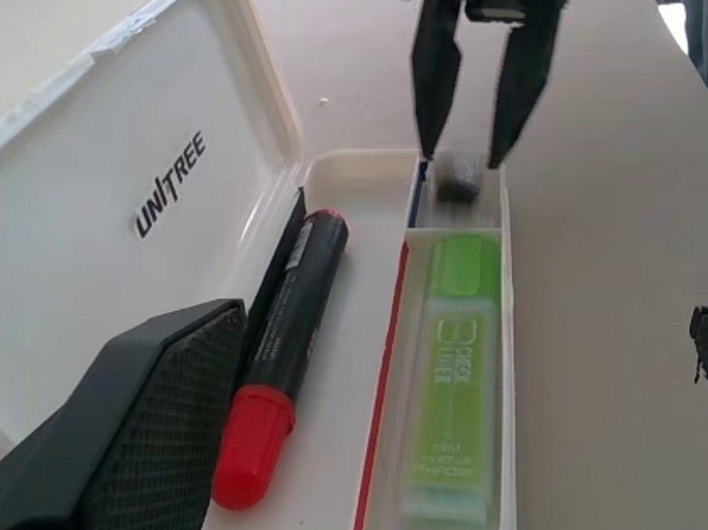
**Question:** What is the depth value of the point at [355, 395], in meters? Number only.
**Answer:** 0.208

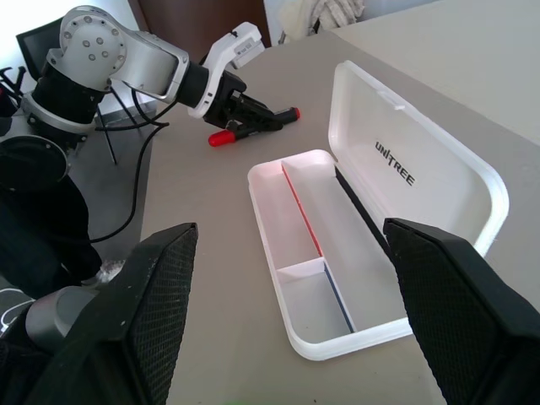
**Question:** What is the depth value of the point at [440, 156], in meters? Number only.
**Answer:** 0.185

